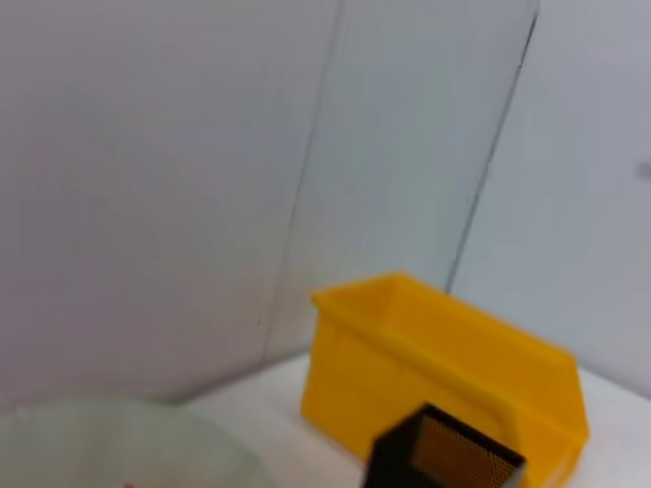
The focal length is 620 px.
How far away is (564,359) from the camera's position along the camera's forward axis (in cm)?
51.8

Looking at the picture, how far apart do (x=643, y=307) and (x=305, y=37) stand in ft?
1.820

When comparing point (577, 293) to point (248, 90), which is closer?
point (248, 90)

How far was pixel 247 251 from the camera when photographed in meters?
0.546

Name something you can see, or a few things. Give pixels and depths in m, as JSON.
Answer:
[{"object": "pen holder", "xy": [448, 463], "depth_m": 0.407}, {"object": "trash can", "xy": [448, 371], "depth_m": 0.446}]

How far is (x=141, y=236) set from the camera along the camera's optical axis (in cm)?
44.8

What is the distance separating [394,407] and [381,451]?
5.21 inches

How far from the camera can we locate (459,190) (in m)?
0.837

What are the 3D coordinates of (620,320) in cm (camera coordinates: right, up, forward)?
(38.4, -9.4, 79.5)

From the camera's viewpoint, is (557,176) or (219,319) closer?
(219,319)

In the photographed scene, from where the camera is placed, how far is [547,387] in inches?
20.81

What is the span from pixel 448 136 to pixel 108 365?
481 millimetres

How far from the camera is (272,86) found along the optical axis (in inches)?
19.41

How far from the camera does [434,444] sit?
41.2 cm

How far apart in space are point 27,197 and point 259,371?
12.53 inches

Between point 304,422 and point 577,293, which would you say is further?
point 577,293

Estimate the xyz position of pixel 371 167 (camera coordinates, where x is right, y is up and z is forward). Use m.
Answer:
(0.056, 0.084, 0.649)

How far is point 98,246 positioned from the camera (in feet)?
1.386
